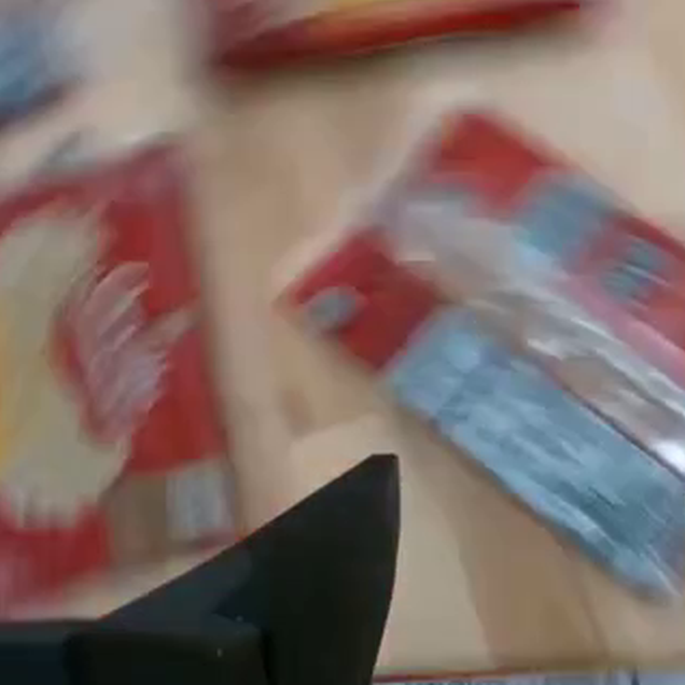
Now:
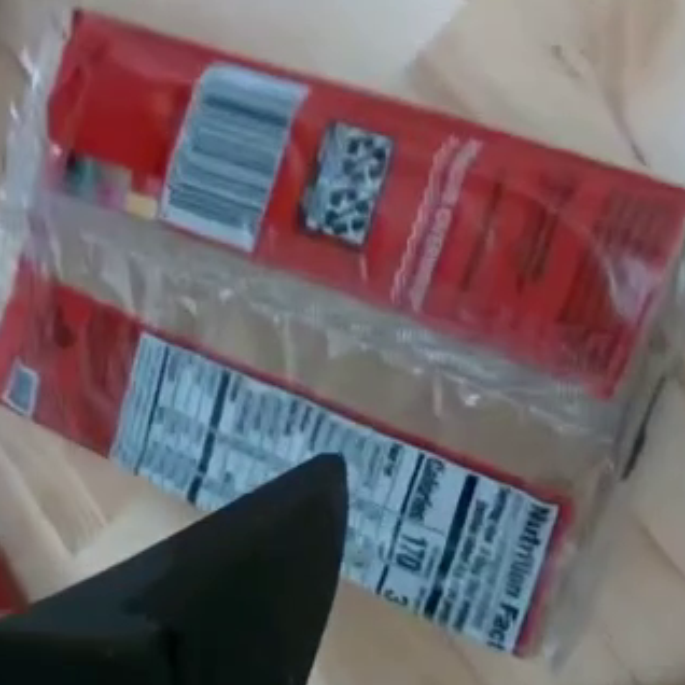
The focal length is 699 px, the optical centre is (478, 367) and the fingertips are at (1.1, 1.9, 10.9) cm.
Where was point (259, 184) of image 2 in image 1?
[575, 245]
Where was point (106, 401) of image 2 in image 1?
[390, 340]
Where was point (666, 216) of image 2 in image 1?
out of view
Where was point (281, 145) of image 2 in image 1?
[598, 230]
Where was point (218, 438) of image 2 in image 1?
[470, 389]
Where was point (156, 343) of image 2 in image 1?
[452, 314]
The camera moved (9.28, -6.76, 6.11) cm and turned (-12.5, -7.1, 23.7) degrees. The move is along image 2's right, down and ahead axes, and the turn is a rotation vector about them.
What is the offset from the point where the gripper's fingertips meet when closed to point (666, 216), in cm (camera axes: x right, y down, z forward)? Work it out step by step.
Same point in image 1: out of view, so can't triangulate
Depth by eye ≈ 12.9 cm
Right of the camera = (x − centre x) × depth ÷ focal length = (666 − 478) × 12.9 ÷ 699 = 3.5 cm
Down from the camera = (y − centre y) × depth ÷ focal length = (216 − 367) × 12.9 ÷ 699 = -2.8 cm
From the fingertips = (right, down, depth) − fingertips = (3.5, -2.8, 12.9) − (1.1, 1.9, 10.9) = (2.4, -4.7, 2.0) cm
Would closing now pinch that exact spot? no
